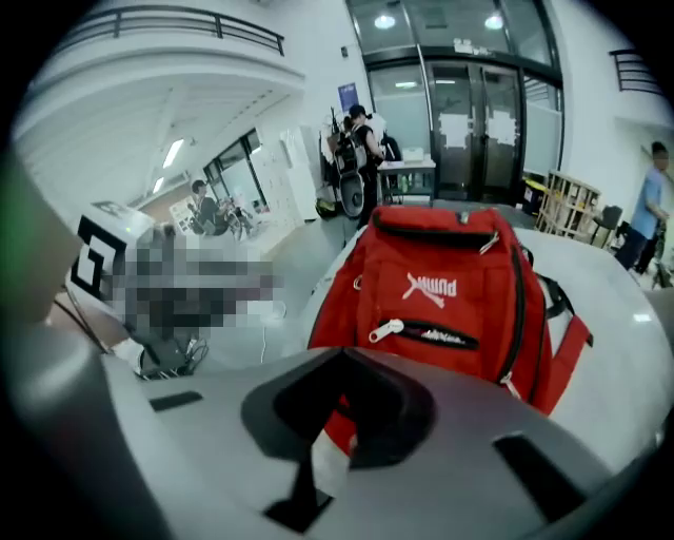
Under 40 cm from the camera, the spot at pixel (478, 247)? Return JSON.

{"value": true}

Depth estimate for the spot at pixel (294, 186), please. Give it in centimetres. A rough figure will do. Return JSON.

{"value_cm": 264}

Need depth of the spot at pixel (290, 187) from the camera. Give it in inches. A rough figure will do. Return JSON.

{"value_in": 106}

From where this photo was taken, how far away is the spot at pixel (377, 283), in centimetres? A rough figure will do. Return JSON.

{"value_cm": 23}

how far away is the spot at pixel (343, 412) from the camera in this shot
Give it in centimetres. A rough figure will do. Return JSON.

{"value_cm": 16}

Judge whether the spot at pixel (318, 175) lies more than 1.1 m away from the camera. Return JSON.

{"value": true}

